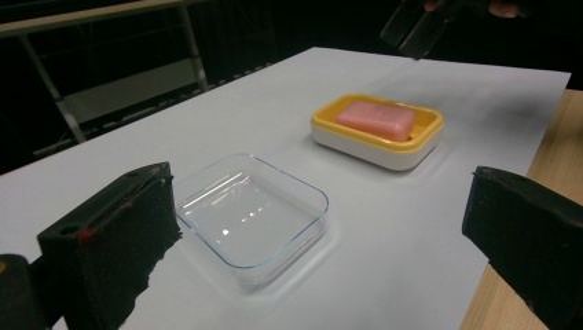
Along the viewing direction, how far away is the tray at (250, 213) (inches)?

10.8

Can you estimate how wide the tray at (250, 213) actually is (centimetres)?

10.6

